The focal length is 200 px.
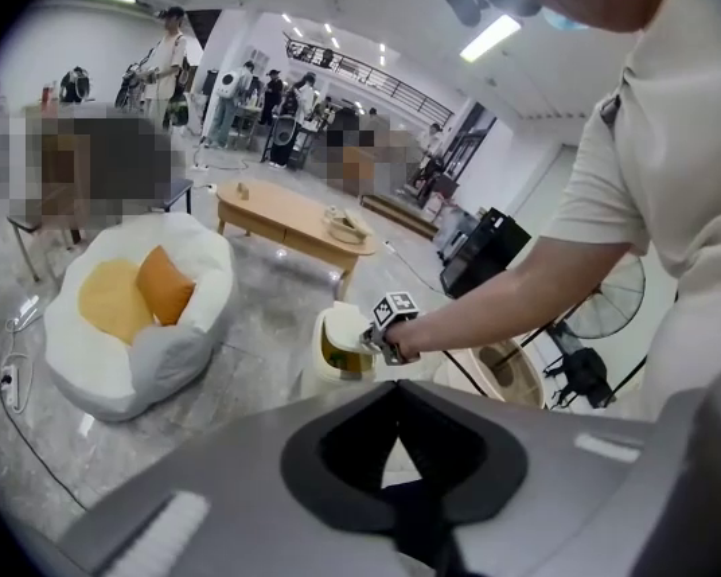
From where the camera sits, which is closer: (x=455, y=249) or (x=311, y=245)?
(x=311, y=245)

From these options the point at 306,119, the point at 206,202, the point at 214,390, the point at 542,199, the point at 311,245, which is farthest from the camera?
the point at 306,119

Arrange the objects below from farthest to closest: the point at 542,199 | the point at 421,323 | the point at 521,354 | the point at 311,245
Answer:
the point at 542,199, the point at 521,354, the point at 311,245, the point at 421,323

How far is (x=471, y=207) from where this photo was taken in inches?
138.60

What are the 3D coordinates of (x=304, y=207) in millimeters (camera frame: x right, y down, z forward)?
(-349, -491, 1191)

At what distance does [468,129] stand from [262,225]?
245.51 inches

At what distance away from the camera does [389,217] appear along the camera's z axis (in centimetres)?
326.5

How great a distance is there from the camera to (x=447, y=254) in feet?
9.170

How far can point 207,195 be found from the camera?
5.331 ft

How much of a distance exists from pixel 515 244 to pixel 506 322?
2.020m

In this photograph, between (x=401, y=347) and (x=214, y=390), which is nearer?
(x=401, y=347)

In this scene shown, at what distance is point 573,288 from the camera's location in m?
0.182

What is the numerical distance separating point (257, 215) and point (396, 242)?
1954 mm

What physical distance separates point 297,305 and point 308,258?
0.515 metres

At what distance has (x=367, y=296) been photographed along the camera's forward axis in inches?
61.65

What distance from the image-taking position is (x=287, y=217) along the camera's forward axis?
3.357ft

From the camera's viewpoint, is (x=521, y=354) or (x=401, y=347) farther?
(x=521, y=354)

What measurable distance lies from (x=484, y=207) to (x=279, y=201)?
349.1cm

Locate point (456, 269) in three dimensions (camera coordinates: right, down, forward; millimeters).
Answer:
(1071, -211, 2099)

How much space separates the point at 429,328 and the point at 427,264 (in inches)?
90.36

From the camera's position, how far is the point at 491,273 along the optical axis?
192.1 cm

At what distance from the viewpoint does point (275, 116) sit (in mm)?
2469

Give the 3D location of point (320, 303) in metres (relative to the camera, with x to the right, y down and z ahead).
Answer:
(-0.258, 0.096, 1.318)
